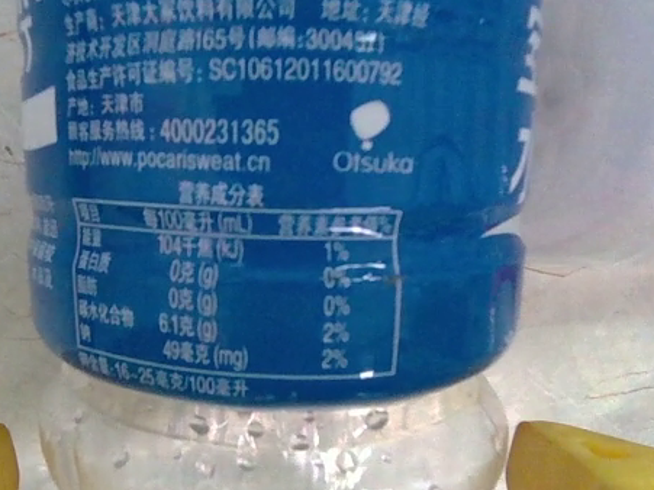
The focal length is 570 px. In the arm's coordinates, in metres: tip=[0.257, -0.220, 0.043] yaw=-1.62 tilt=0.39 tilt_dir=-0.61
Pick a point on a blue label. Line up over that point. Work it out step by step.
Blue label: at (280, 81)
Spot straight below the gripper: (261, 455)
Error right in the image ≈ -0.007 m (measured in the arm's xy plane; from this camera angle, the point appears right of the landing spot)
Error up in the image ≈ 0.054 m
Image right, in the arm's axes = (cos(yaw), sin(yaw)) = (cos(-1.62), sin(-1.62)) = (-0.049, -0.999)
Image up, in the arm's axes = (-sin(yaw), cos(yaw)) = (0.999, -0.049)
Move = error right × image right + error up × image up = -0.007 × (-0.049, -0.999) + 0.054 × (0.999, -0.049) = (0.054, 0.004) m
Goal = tip + move = (0.257, -0.220) + (0.054, 0.004) = (0.311, -0.216) m
Length of the move = √(0.054² + 0.004²) = 0.054 m
Already lined up (within 0.02 m)? 0.054 ≥ 0.02, so no
